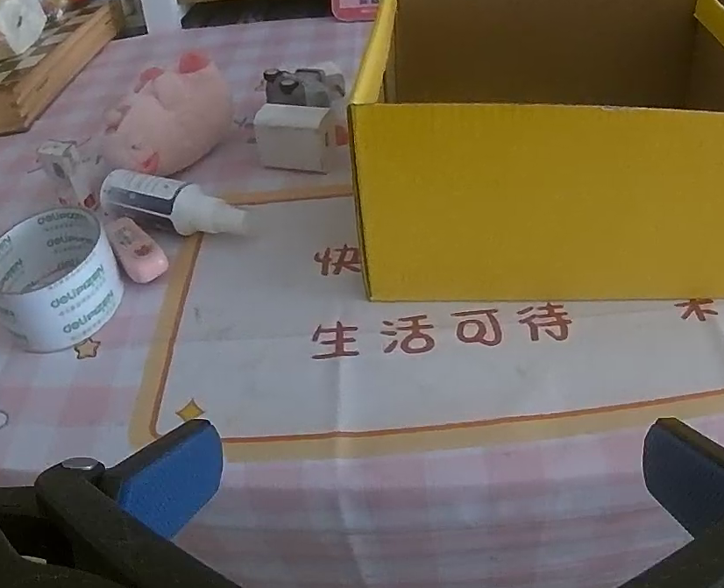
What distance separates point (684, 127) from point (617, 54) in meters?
0.218

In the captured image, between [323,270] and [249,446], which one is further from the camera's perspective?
[323,270]

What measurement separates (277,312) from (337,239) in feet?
0.226

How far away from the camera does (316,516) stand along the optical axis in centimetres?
28.8

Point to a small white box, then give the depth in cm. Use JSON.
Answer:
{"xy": [293, 140], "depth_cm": 44.8}

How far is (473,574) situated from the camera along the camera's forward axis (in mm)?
304

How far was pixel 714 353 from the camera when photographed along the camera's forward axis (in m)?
0.309

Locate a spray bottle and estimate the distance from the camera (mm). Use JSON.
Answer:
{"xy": [171, 202], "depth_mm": 401}

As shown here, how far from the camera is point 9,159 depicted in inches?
21.22

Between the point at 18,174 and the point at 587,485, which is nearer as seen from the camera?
the point at 587,485

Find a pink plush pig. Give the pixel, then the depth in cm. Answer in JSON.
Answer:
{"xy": [171, 115], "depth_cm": 44.6}

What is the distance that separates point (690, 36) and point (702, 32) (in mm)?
18

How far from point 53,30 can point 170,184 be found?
1.394 feet

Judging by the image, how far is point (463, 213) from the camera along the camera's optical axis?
12.33 inches

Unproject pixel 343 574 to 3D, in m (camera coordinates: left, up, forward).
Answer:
(0.012, -0.143, 0.313)

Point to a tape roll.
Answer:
(48, 277)

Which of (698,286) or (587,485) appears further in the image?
(698,286)

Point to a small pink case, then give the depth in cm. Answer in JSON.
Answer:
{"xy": [136, 246], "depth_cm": 38.6}

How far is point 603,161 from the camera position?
28.3cm

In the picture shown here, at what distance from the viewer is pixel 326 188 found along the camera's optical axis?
449mm

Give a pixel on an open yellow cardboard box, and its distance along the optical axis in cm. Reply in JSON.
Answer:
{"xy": [583, 202], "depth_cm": 30.0}

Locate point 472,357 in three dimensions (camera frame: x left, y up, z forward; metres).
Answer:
(-0.056, -0.032, 0.327)

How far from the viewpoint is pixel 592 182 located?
292mm
